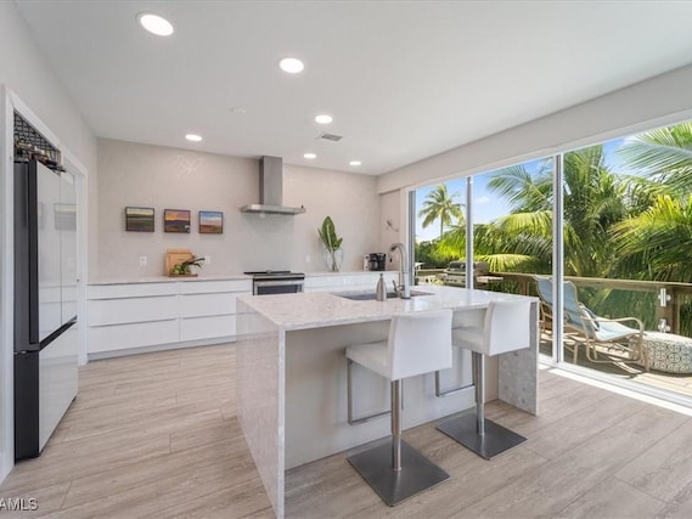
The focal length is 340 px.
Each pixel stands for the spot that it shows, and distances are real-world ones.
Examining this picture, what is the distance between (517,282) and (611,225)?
108 cm

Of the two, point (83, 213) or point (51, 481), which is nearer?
point (51, 481)

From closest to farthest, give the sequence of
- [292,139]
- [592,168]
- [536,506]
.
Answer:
[536,506]
[592,168]
[292,139]

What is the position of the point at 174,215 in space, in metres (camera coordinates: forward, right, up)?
(4.42, -2.25, 0.57)

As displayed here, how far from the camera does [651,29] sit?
6.93 feet

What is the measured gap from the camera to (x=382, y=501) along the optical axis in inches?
63.5

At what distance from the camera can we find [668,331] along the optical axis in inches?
112

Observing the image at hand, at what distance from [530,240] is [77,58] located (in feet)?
14.2

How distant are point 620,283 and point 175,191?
16.6 feet

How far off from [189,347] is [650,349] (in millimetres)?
4716

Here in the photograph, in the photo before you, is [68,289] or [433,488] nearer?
[433,488]

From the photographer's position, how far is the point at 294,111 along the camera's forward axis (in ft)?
10.8

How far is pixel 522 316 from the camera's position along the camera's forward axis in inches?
84.9

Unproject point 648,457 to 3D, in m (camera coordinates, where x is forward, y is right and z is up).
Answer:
(1.97, 1.74, -1.14)

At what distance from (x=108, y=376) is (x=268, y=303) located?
225 centimetres

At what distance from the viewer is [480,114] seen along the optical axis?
338cm

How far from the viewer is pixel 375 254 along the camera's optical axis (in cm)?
589

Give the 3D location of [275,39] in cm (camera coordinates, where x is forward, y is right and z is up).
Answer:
(219, -46, 142)

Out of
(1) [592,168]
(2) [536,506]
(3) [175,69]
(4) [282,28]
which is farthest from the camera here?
(1) [592,168]

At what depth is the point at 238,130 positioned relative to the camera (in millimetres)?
3790

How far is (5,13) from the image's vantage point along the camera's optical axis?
178 centimetres

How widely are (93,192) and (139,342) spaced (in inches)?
69.6
